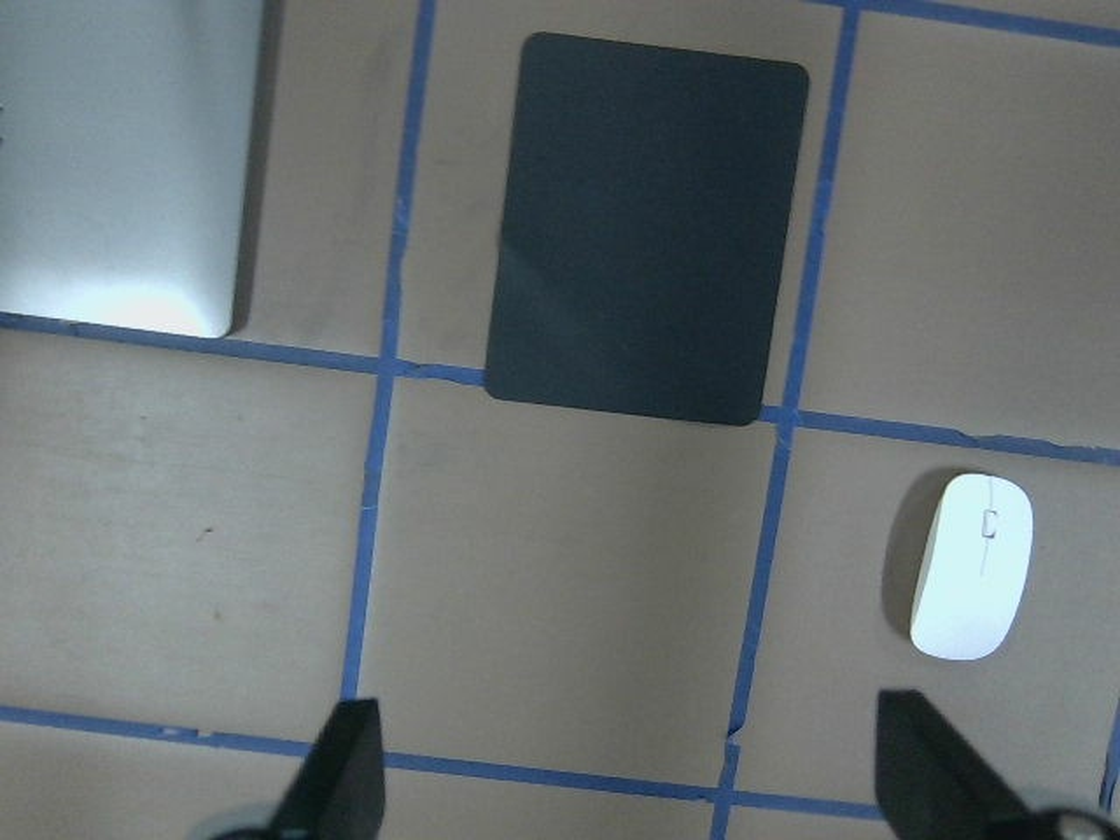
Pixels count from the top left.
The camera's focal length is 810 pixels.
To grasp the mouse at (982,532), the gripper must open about 61 millimeters.
